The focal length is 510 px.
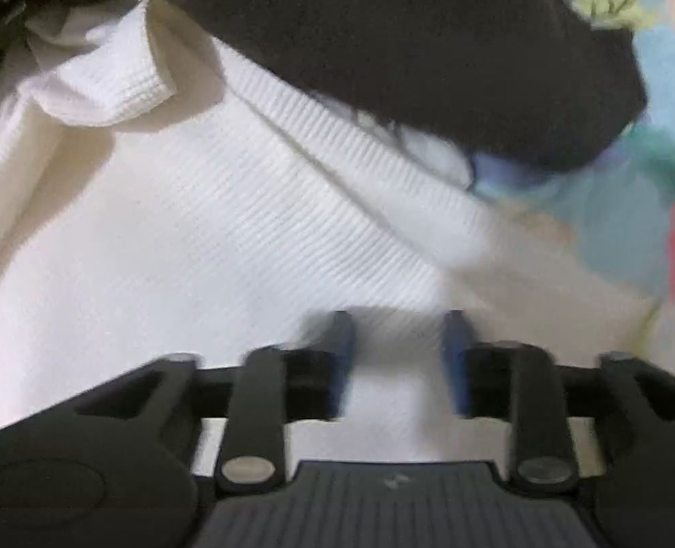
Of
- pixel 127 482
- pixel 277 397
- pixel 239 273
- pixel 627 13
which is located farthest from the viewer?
pixel 627 13

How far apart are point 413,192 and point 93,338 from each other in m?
0.115

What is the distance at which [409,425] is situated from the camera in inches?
5.84

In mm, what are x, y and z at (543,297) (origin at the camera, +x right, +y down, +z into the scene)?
(69, 9, 161)

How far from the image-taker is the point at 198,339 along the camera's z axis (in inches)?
6.14

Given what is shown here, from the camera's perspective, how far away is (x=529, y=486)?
59 mm

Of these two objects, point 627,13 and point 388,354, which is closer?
point 388,354

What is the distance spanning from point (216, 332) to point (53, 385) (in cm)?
5.9

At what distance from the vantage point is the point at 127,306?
15.5 centimetres

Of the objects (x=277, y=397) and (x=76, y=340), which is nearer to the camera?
(x=277, y=397)

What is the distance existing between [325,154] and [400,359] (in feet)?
0.222

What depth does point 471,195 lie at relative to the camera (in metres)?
0.178

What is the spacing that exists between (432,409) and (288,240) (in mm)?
69

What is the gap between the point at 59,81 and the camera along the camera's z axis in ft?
0.462

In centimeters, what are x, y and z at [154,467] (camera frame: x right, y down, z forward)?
(-2.6, 2.7, 6.4)

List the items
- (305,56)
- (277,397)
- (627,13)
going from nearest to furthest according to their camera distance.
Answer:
(277,397)
(305,56)
(627,13)

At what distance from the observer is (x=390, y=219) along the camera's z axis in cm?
16.2

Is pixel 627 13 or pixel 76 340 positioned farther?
pixel 627 13

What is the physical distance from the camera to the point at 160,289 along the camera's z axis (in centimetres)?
15.8

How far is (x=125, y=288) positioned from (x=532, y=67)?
6.23 inches

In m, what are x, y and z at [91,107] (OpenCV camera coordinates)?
(-0.078, -0.049, 0.139)

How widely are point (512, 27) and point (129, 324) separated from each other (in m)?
0.160

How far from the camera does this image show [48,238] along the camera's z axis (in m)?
0.154
